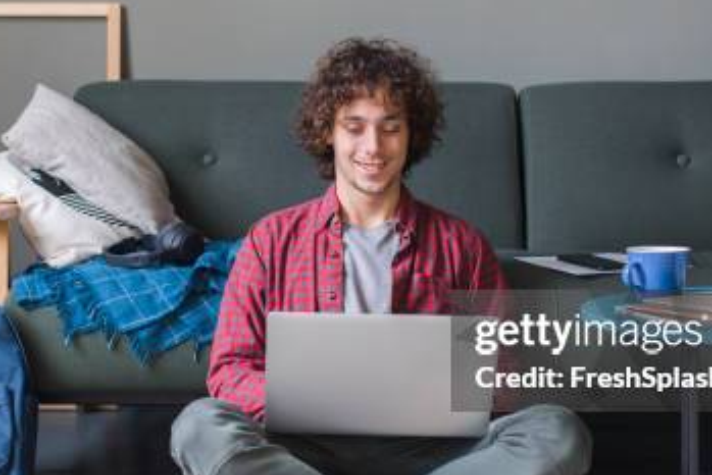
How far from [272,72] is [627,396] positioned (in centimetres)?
123

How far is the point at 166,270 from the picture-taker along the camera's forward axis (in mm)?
2720

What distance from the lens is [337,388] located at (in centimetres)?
203

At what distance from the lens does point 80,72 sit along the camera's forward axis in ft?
11.7

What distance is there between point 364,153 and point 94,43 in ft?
5.16

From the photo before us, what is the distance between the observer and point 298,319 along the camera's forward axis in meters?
1.99

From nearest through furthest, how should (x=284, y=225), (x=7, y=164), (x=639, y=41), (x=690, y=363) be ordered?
(x=690, y=363) → (x=284, y=225) → (x=7, y=164) → (x=639, y=41)

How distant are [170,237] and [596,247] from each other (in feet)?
3.33

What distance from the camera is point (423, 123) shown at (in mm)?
2317

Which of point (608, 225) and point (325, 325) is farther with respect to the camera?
point (608, 225)

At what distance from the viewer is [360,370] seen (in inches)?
79.1

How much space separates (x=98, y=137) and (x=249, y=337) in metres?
1.00

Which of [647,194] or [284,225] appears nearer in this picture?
[284,225]

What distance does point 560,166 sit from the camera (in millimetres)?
3254

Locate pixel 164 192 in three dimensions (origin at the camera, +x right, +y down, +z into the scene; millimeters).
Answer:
(-428, -100, 3093)

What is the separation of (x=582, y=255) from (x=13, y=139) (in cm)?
123

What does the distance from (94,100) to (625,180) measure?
49.8 inches

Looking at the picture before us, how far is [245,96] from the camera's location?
3314 millimetres

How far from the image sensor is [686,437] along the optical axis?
6.67 ft

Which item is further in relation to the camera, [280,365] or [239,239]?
[239,239]

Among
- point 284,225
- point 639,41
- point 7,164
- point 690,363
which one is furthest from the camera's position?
point 639,41

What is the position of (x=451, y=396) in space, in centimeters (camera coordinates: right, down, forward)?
(14, 23, 205)

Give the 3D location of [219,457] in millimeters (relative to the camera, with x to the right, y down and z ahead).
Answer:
(-200, 322, 2029)
